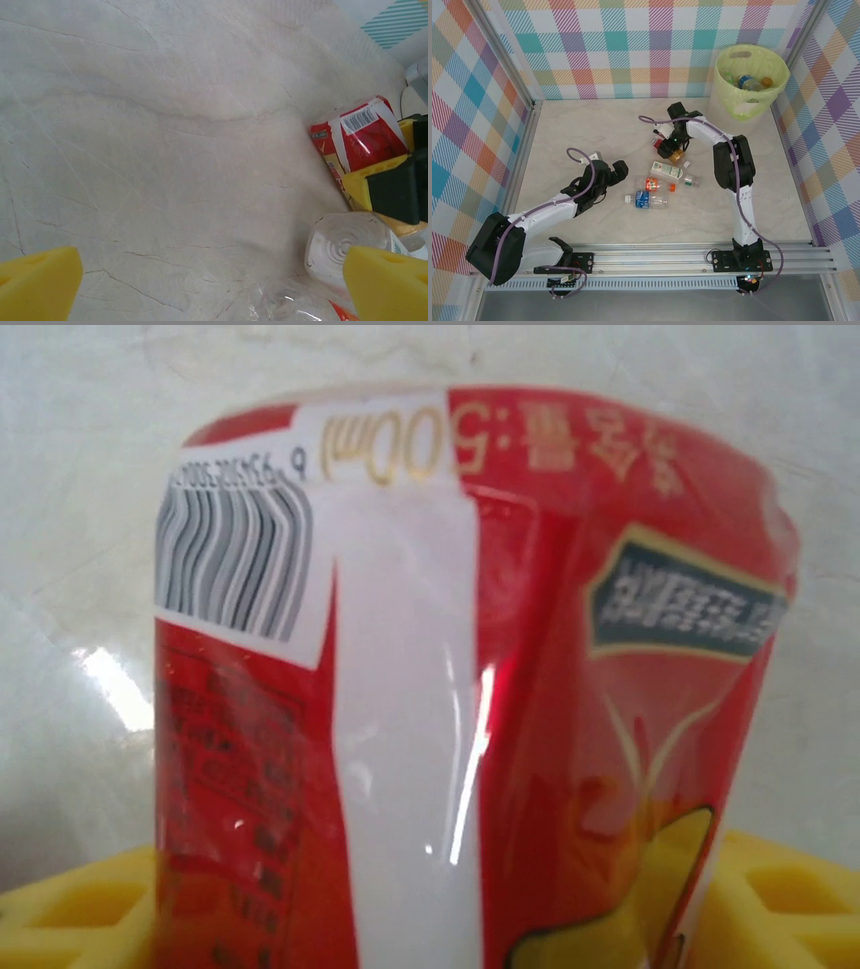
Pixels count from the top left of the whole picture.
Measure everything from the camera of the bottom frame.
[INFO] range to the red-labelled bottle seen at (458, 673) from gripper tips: 0.06 m
